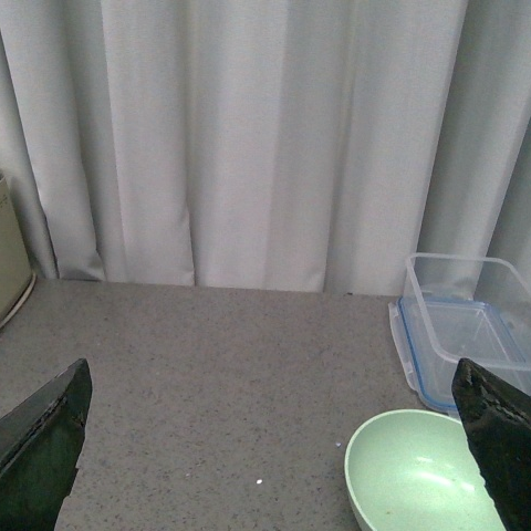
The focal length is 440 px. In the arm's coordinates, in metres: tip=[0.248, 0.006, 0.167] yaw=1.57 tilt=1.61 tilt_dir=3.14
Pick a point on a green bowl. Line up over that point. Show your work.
Green bowl: at (420, 477)
Where the gripper would land: below the image
Error right in the image ~ 0.151 m
Error up in the image ~ 0.173 m
Image right, in the arm's axes = (cos(yaw), sin(yaw)) = (cos(1.57), sin(1.57)) = (0.001, 1.000)
Image up, in the arm's axes = (-sin(yaw), cos(yaw)) = (-1.000, 0.001)
Move = error right * image right + error up * image up = 0.151 * (0.001, 1.000) + 0.173 * (-1.000, 0.001) = (-0.173, 0.151) m
Goal = tip + move = (0.248, 0.006) + (-0.173, 0.151) = (0.075, 0.157) m
Distance to move = sqrt((-0.173)**2 + 0.151**2) = 0.230 m
Already lined up (within 0.02 m)? 0.230 >= 0.02, so no
